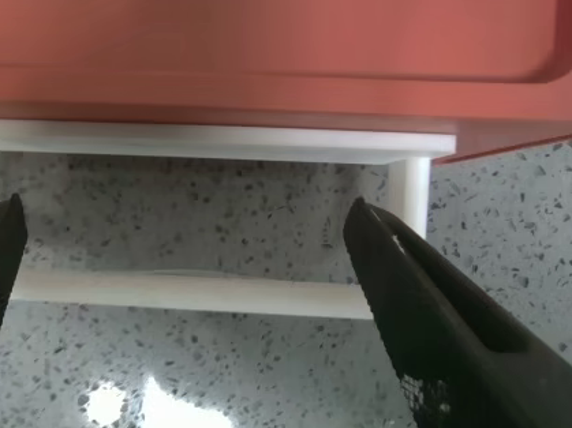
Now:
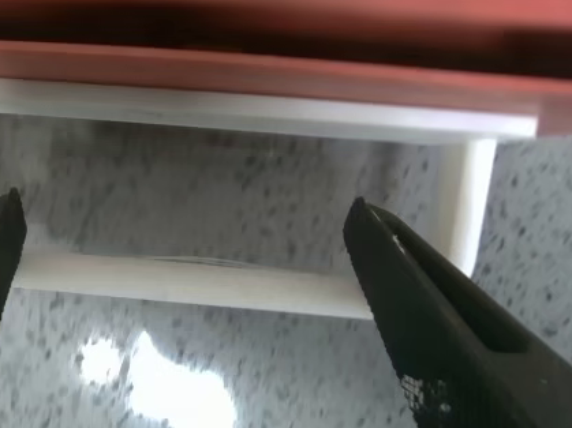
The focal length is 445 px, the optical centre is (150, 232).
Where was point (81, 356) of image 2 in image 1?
[83, 397]
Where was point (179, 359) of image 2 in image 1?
[174, 398]
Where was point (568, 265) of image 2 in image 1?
[520, 297]
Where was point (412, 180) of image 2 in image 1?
hidden
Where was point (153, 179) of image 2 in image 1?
[143, 234]
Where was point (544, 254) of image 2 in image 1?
[497, 288]
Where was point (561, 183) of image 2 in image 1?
[505, 224]
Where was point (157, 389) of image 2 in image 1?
[154, 426]
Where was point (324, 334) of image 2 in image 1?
[304, 369]
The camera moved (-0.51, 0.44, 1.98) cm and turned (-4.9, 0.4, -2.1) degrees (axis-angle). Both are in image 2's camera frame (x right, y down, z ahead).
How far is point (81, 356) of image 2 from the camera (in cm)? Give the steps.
In image 1: (83, 397)
Lens distortion: small
Without the rotation = (83, 397) rotated by (4.9, -0.4, 2.1) degrees = (77, 353)
Disparity in x = 77 − 81 = -4 px, too small to triangulate
Depth ≈ 16.7 cm
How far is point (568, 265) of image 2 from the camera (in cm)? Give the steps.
In image 1: (520, 297)
Lens distortion: too large to triangulate
Depth ≈ 15.6 cm
